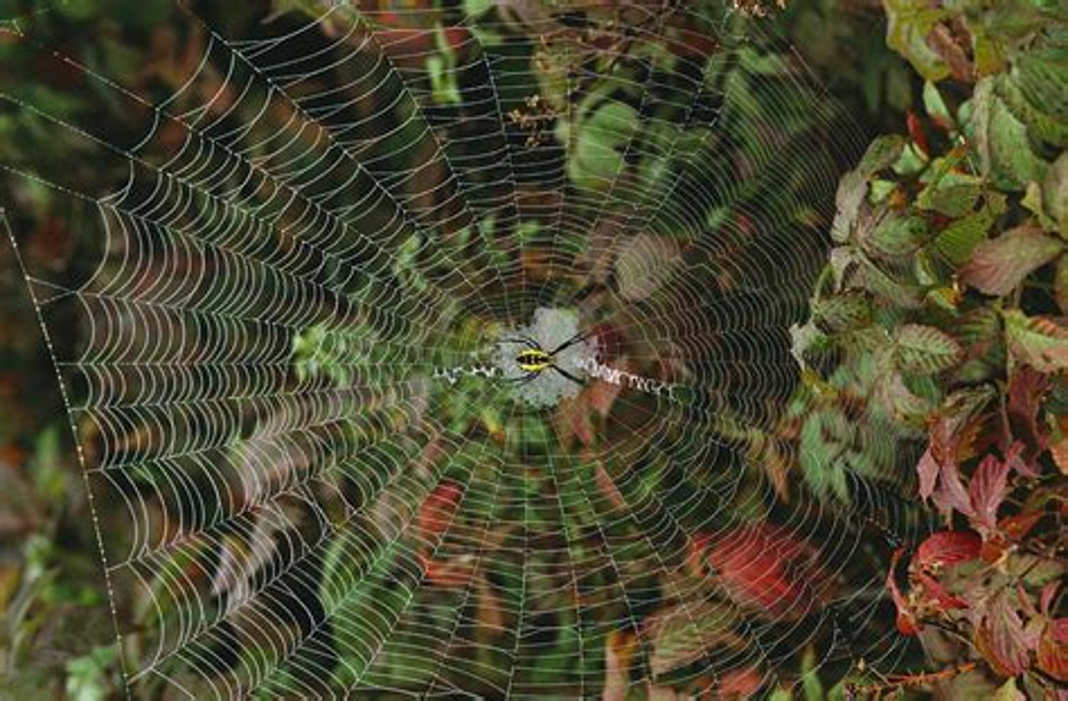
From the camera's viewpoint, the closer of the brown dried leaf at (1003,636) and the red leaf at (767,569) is the brown dried leaf.
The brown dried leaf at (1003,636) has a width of 3 centimeters.
